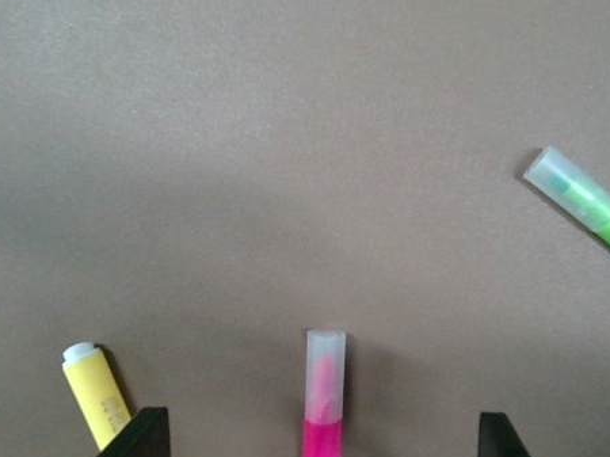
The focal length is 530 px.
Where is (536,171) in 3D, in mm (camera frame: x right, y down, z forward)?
(89, -22, 195)

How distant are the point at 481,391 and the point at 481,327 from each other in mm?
26

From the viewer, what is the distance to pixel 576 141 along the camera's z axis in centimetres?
19.8

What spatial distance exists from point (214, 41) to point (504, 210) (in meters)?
0.14

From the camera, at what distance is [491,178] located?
20.4 cm

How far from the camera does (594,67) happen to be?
0.20 metres

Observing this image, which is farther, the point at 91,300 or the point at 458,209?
the point at 91,300

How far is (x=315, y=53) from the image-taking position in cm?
21.4

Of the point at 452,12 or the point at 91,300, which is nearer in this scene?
the point at 452,12

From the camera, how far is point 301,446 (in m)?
0.22

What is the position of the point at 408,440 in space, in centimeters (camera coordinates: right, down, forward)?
(4.3, 8.8, 21.2)

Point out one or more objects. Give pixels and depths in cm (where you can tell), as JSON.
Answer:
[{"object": "paler pink cap", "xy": [324, 381], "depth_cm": 20.5}, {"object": "yellow marker", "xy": [110, 422]}]

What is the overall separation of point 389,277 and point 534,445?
9.2 centimetres

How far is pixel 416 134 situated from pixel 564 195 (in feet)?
0.20

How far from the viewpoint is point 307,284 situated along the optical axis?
21.7 cm

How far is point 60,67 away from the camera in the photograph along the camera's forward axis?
23.1 cm

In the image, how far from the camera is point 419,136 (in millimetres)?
208
